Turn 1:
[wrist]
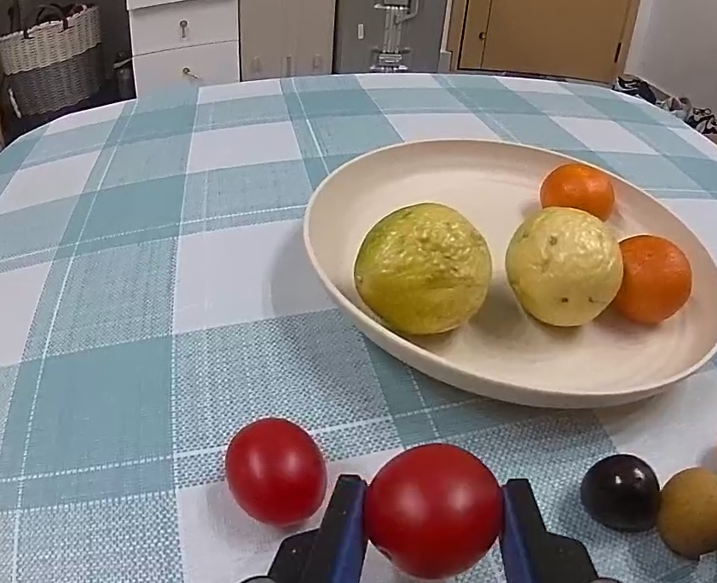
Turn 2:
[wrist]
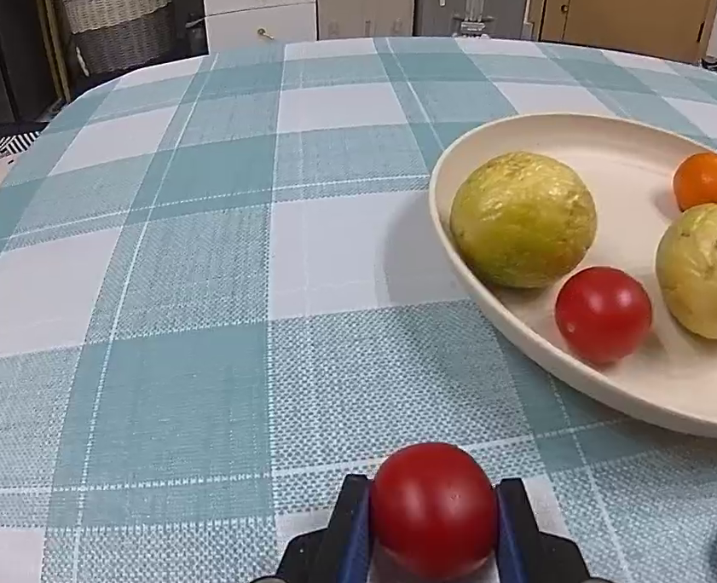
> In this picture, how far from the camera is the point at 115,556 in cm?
14.5
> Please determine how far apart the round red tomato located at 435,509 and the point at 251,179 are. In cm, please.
24.5
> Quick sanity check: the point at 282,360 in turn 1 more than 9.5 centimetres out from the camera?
Yes.
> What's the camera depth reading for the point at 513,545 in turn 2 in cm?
7.9
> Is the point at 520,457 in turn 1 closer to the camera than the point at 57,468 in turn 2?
No.
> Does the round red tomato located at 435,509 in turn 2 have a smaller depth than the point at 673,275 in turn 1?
Yes.
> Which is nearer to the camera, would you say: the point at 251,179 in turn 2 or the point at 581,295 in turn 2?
point at 581,295 in turn 2
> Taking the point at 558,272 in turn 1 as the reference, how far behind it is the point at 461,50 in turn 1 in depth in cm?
215.5
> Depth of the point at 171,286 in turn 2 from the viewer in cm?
23.9
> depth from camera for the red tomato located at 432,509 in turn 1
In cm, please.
9.6
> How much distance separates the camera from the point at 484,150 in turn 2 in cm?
27.0
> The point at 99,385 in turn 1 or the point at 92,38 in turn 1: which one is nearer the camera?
point at 99,385 in turn 1
